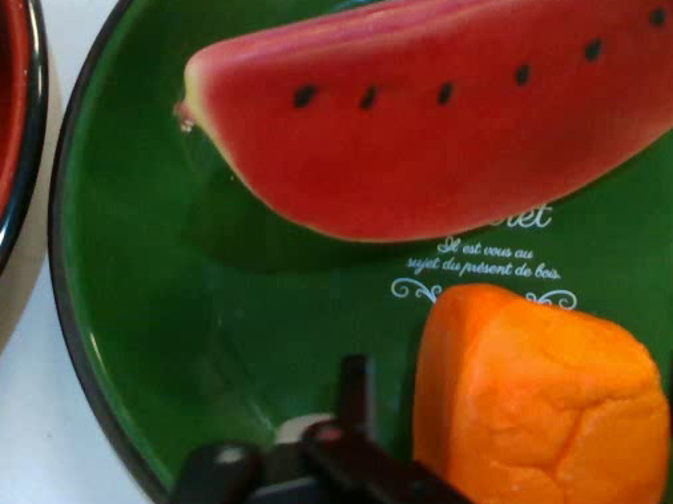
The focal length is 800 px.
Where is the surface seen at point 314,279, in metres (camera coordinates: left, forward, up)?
(0.006, 0.234, -0.008)

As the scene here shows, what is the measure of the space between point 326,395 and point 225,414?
0.03 meters

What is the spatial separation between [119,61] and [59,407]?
97 mm

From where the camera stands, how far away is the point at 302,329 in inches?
9.07

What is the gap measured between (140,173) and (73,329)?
5.0cm

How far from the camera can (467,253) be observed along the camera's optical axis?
0.23 metres

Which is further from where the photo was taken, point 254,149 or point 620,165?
point 620,165

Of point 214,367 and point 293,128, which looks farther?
point 214,367

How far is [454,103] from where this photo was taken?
0.18 metres

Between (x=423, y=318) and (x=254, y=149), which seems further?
(x=423, y=318)

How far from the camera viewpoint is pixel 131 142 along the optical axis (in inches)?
8.93

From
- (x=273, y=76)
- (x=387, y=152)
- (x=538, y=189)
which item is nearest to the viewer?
(x=273, y=76)

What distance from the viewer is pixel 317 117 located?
0.17m

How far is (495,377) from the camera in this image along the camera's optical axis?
171mm

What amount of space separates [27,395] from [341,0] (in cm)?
14.9

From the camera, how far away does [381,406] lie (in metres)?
0.22

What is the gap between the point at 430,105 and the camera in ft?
0.60

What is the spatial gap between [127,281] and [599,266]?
0.13 meters

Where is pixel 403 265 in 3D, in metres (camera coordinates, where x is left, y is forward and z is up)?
(-0.020, 0.234, -0.004)

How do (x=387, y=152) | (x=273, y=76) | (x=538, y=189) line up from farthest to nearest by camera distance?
1. (x=538, y=189)
2. (x=387, y=152)
3. (x=273, y=76)

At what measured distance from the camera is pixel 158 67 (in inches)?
9.08

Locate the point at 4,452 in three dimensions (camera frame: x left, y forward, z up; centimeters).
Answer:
(9.0, 22.7, -5.5)

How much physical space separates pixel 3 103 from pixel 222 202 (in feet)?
0.21
